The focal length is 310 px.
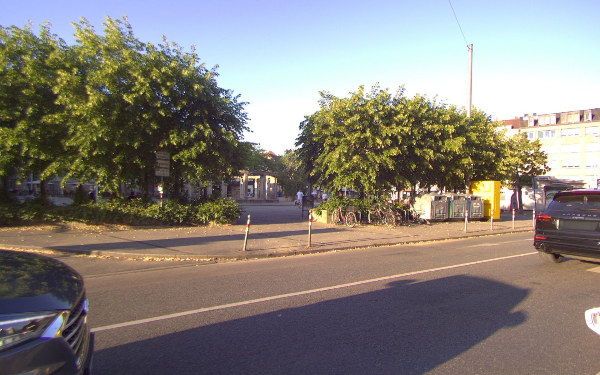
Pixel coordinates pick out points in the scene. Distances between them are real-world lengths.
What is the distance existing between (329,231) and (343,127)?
219 inches

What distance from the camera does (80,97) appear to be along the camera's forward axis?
11.2 m

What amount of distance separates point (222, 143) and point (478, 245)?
10.8 meters

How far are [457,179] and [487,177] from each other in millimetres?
2922

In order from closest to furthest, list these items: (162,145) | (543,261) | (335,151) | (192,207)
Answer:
1. (543,261)
2. (162,145)
3. (192,207)
4. (335,151)

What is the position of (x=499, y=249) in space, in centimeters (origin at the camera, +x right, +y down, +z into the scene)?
(557, 164, 871)

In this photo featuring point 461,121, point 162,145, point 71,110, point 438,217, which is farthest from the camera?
point 461,121

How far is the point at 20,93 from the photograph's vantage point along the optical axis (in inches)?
443

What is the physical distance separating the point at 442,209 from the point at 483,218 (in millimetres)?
4061

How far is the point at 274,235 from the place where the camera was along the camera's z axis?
11.0 m

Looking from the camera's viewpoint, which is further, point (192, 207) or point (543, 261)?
point (192, 207)

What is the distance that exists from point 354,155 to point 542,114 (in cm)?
7433

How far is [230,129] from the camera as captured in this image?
13426 millimetres

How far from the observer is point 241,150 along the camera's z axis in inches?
570

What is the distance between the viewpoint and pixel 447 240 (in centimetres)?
1092

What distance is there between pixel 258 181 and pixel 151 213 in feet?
72.2

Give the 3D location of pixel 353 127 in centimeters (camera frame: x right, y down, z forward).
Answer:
(265, -309, 1600)

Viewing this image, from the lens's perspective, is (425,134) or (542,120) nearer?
(425,134)

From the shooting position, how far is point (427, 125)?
16.9 m

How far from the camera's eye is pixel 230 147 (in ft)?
44.7

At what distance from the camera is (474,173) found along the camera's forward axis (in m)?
20.3

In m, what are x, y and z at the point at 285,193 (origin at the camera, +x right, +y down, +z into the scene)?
(-4.00, 0.77, 71.98)

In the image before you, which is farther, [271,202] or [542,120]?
[542,120]
